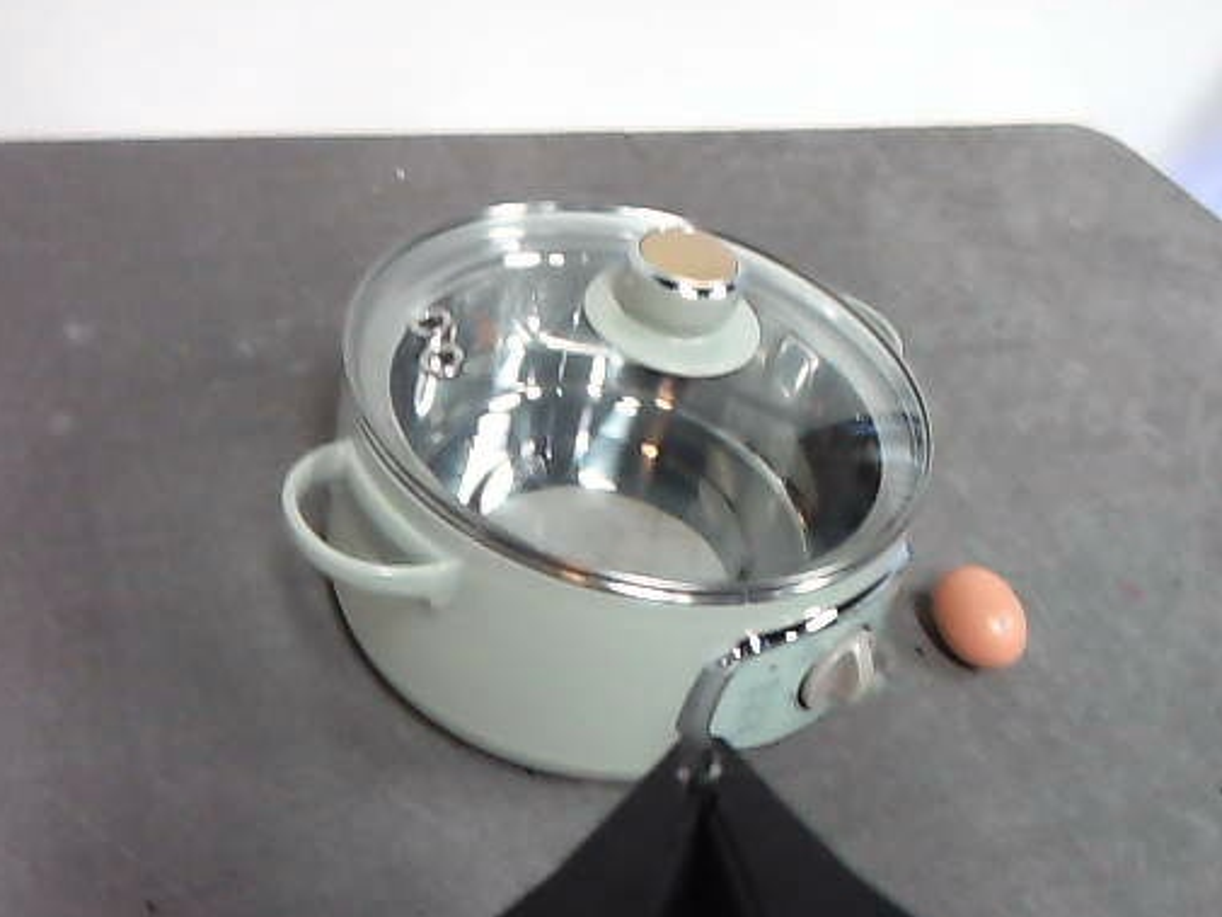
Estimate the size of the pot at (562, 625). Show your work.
Actual size: about 21.7 cm
Edges: (343, 394), (889, 600)
Apparent size = sqrt((889 - 343)^2 + (600 - 394)^2) = 584 px
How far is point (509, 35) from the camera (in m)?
0.784
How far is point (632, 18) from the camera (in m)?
0.820
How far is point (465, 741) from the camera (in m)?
0.443
